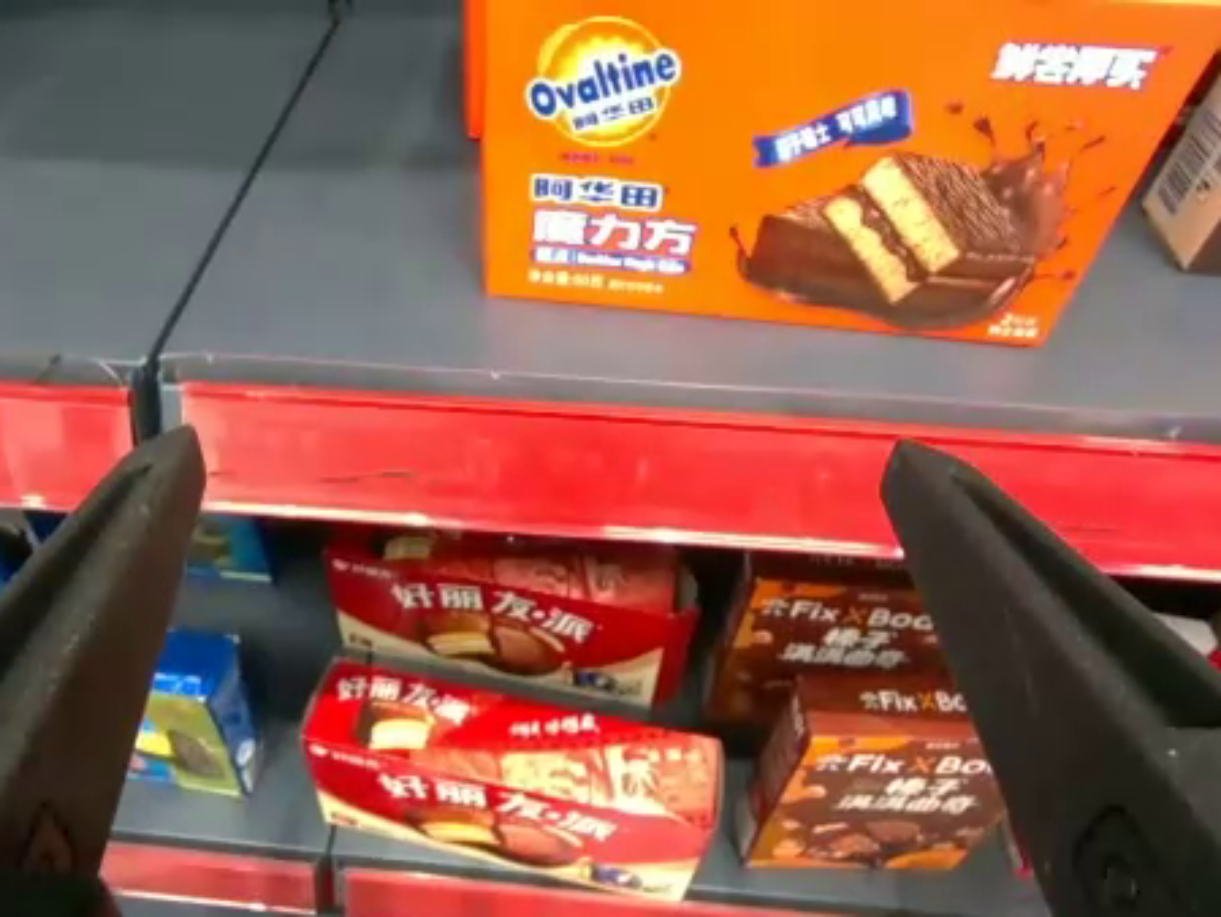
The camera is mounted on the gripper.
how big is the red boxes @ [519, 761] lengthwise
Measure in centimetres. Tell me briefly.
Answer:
It's 22.7 cm long.
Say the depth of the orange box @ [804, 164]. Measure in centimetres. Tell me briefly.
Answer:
23.4 cm or so.
